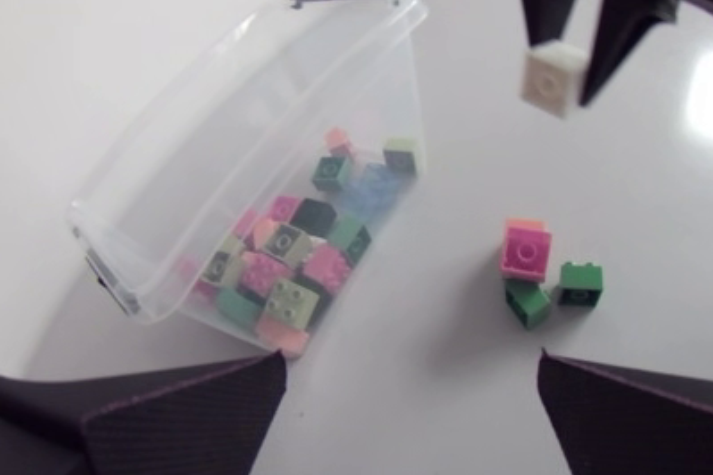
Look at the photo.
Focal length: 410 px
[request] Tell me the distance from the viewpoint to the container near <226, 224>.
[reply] 184mm.
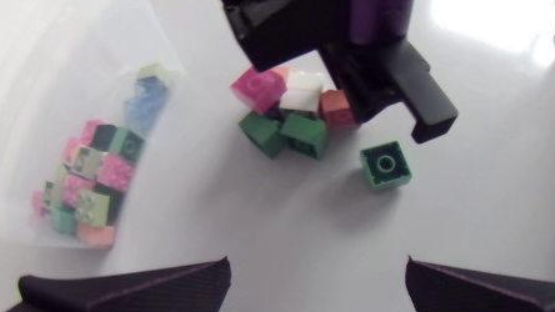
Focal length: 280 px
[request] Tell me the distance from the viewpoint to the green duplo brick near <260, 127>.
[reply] 218mm.
